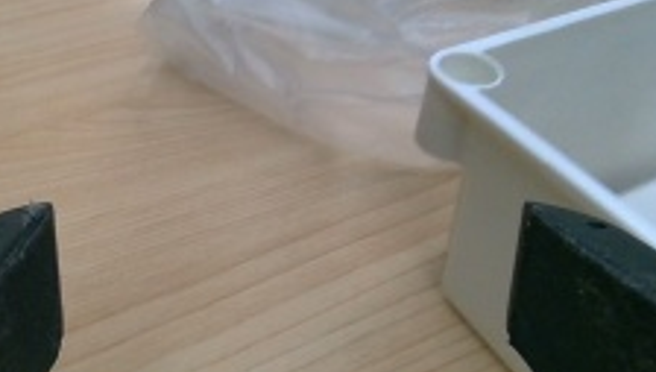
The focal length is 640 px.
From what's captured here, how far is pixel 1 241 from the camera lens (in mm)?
79

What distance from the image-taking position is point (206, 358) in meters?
0.19

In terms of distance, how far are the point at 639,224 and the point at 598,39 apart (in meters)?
0.11

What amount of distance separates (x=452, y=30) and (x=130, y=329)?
0.13m

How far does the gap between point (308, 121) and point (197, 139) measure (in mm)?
49

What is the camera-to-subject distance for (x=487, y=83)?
7.03 inches

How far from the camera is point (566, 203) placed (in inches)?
6.10

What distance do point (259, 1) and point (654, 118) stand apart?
6.02 inches

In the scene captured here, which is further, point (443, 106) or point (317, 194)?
point (317, 194)

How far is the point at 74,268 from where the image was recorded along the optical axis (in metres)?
0.21

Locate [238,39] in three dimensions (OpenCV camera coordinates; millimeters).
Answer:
(-33, -53, 231)

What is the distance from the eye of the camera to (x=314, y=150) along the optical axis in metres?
0.27

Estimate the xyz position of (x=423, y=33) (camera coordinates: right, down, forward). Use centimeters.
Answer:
(2.6, -4.4, 19.1)

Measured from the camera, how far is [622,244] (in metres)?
0.09

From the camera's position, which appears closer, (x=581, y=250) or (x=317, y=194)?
(x=581, y=250)

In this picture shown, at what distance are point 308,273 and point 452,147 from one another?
0.229 ft

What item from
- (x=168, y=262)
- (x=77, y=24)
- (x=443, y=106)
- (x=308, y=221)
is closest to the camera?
(x=443, y=106)

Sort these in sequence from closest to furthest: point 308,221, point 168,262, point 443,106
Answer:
point 443,106 < point 168,262 < point 308,221

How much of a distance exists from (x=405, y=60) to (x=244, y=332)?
0.10 m

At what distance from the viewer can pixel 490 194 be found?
7.07 inches

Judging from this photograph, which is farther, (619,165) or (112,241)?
(619,165)

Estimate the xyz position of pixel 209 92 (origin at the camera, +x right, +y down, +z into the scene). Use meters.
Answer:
(-0.056, -0.044, 0.292)

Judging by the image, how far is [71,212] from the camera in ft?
0.75
